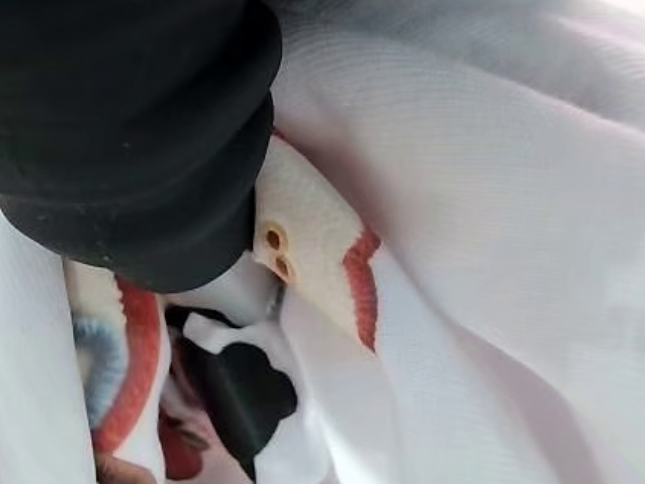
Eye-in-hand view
The distance from the camera to the spot at pixel [205, 269] comes out to 7.7 cm.
Measured in 3D, the distance from the spot at pixel [205, 269] to the spot at pixel [78, 209] is 2.0 cm.
Of the spot at pixel [217, 324] and the spot at pixel [6, 182], the more distant from the viewpoint is the spot at pixel [217, 324].
